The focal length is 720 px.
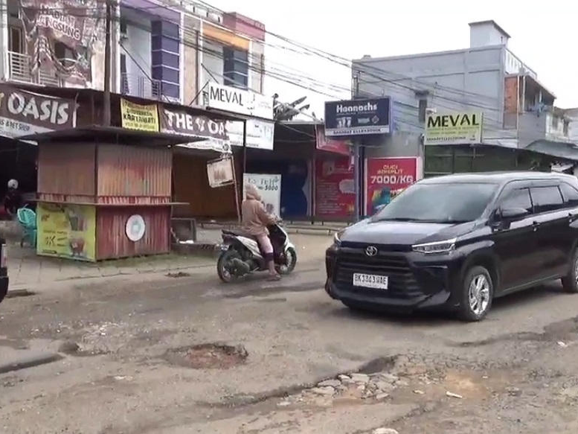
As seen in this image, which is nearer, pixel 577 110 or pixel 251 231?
pixel 251 231

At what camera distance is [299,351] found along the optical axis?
6837 millimetres

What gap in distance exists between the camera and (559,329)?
7.92 m

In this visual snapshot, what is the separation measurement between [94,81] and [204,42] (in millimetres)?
5754

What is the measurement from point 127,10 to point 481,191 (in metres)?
16.1

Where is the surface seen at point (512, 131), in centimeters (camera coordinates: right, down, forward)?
(1265, -483, 4085)

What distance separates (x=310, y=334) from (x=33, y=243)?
961 centimetres

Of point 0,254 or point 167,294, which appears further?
point 167,294

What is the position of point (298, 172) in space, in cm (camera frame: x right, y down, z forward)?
(38, -175, 2835)

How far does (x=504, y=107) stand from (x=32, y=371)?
1558 inches

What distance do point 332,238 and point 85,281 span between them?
978 centimetres

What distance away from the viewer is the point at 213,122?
17.5 m

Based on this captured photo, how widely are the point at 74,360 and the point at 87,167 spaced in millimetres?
7319

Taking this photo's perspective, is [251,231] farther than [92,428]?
Yes

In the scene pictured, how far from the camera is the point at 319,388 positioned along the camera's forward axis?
18.7 ft

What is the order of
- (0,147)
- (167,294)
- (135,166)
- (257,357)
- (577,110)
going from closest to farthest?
(257,357) < (167,294) < (135,166) < (0,147) < (577,110)

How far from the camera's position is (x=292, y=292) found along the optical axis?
10.6 m

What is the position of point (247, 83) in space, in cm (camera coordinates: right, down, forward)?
(-160, -512, 2772)

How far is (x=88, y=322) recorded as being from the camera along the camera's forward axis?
829 centimetres

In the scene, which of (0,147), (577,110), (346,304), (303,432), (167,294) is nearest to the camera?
(303,432)

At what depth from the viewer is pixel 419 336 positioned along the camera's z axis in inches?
293

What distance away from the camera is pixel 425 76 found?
45099 mm

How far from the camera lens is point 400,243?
7.87 meters
